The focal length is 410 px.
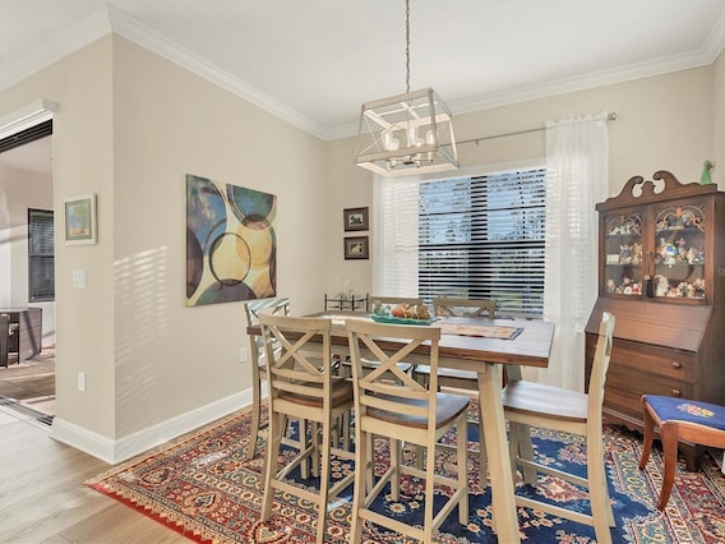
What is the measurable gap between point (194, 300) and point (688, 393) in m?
3.32

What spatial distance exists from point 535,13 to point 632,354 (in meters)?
2.29

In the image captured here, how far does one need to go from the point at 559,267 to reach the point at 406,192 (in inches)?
63.7

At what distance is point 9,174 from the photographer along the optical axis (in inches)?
218

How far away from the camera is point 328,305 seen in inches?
187

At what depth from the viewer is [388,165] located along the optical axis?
8.47ft

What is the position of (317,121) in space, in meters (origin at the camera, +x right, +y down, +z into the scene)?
(-0.50, -1.63, 4.47)

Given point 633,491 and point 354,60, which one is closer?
point 633,491

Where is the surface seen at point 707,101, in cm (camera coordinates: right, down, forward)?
(256, -126, 309)

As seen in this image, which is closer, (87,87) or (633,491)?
(633,491)

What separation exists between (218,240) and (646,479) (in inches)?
129

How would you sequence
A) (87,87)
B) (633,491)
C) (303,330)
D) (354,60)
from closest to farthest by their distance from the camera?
1. (303,330)
2. (633,491)
3. (87,87)
4. (354,60)

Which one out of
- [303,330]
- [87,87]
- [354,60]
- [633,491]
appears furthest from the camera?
[354,60]

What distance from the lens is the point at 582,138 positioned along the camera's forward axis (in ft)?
11.3

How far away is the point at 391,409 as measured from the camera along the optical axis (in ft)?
5.58

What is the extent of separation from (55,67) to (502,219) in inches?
147

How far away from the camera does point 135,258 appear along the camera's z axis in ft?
8.85

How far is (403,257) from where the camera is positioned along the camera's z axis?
425 cm

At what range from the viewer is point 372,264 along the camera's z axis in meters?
4.43

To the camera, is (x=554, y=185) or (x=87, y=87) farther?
(x=554, y=185)

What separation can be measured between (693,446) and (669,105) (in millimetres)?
2469

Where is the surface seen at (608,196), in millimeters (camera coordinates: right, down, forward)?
(1987, -615, 3365)

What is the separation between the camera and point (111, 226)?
2.56 meters
